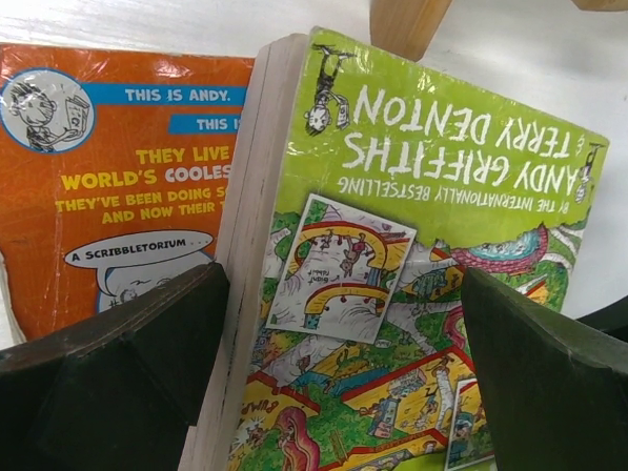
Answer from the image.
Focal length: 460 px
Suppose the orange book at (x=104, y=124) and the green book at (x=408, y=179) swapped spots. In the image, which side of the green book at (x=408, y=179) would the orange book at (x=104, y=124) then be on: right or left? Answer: Right
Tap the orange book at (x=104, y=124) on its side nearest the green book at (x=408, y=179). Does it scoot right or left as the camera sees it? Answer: Left
